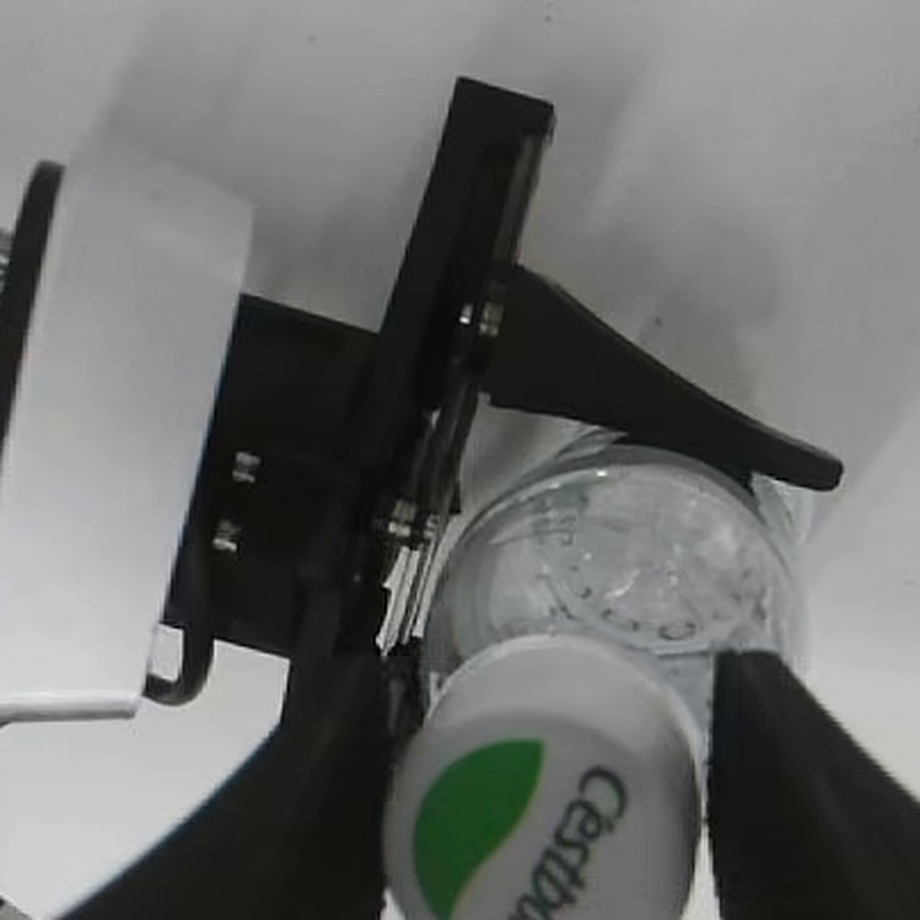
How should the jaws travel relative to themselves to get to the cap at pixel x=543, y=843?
1 millimetre to the left, 5 millimetres down, 11 millimetres back.

